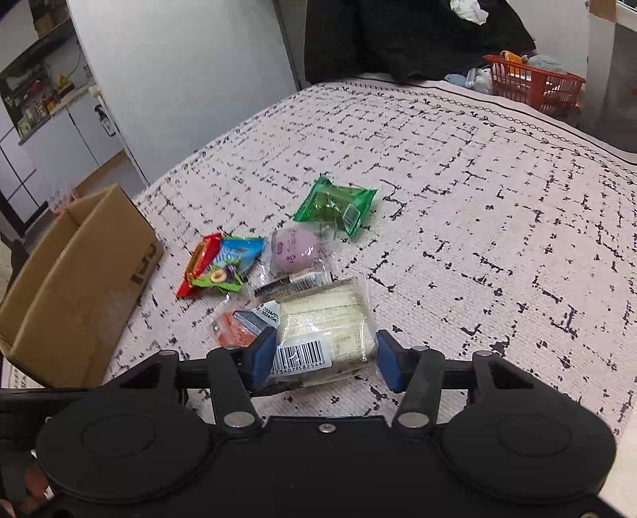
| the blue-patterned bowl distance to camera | no blue-patterned bowl in this image |
| the purple bun camera range | 9 inches |
| far object the surface at <87, 240> vs the surface at <162, 280> | the surface at <162, 280> |
| red bar pixel | <197, 265> |
